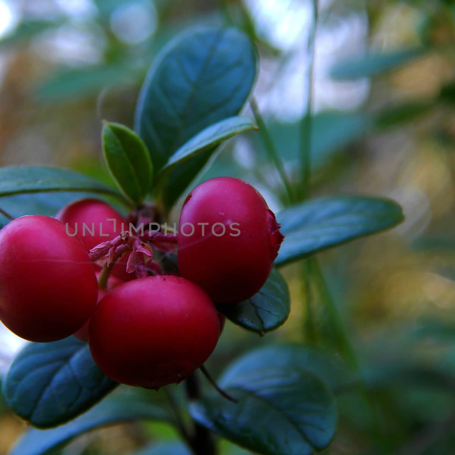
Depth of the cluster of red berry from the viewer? 50 millimeters
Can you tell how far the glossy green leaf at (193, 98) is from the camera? 62 millimeters
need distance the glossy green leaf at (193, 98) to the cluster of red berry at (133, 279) 19 millimeters
